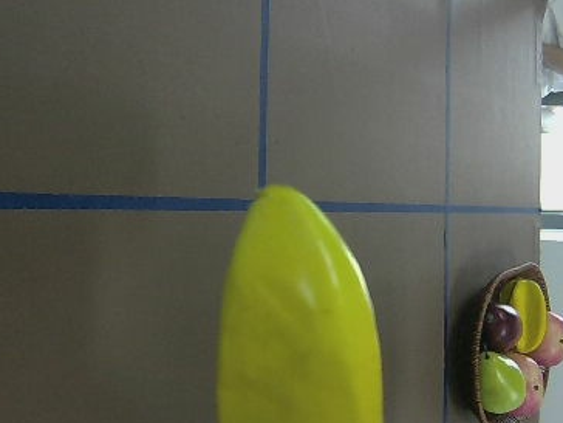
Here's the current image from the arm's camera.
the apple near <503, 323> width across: 5.1 cm
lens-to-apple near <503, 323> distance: 94.6 cm
